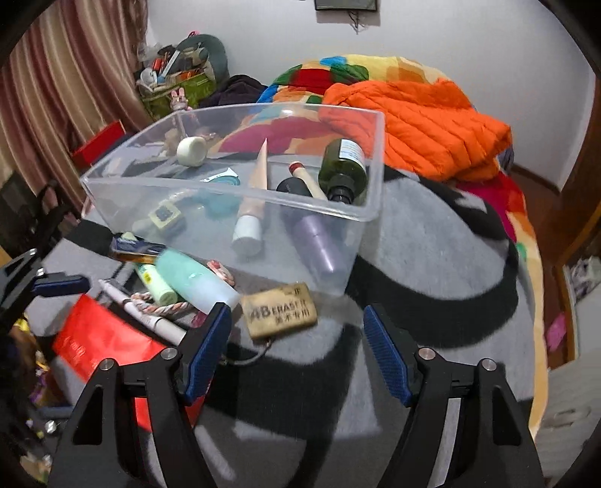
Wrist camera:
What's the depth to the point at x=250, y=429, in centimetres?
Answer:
I'd estimate 9.2 cm.
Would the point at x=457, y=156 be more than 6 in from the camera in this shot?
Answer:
Yes
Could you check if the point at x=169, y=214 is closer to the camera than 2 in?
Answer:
No
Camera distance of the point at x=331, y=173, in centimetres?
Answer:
About 18.2 cm.
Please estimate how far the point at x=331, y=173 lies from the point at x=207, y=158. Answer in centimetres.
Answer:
That's roughly 18.9 cm.
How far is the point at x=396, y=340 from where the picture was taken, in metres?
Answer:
It's 0.080 m away.
